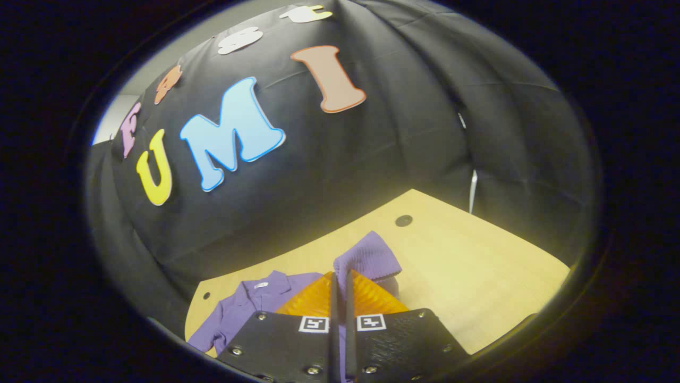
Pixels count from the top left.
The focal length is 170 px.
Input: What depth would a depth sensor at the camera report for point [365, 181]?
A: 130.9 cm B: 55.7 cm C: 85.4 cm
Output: B
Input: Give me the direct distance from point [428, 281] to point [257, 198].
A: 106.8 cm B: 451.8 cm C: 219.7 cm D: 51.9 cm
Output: D
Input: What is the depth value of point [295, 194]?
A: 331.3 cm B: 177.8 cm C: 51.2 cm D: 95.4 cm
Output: C
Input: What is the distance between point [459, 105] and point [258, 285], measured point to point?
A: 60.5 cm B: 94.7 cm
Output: B
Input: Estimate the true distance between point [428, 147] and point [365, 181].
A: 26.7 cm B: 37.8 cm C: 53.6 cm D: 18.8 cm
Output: A
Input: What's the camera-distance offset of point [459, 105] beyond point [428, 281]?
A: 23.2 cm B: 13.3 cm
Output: B
